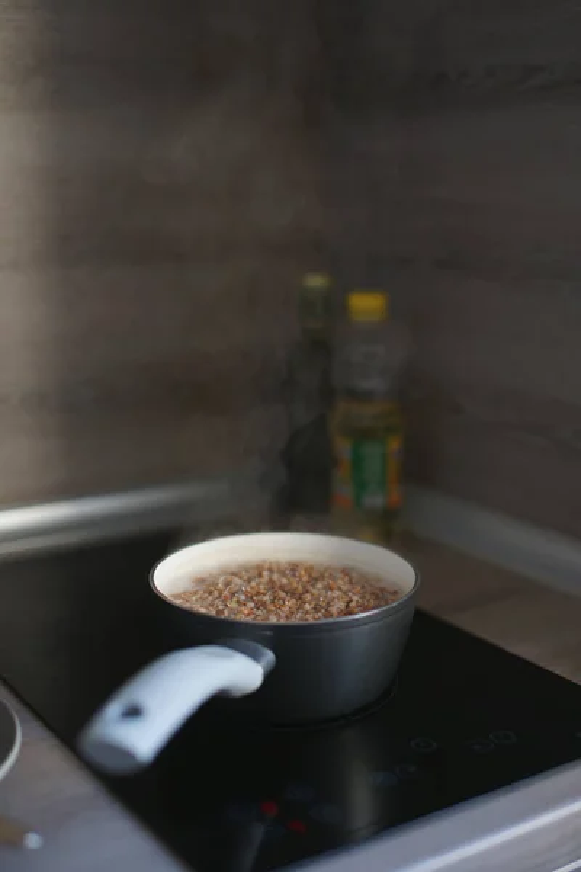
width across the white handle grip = 0.04 m.
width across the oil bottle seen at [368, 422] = 0.07 m.
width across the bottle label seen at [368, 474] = 0.07 m.
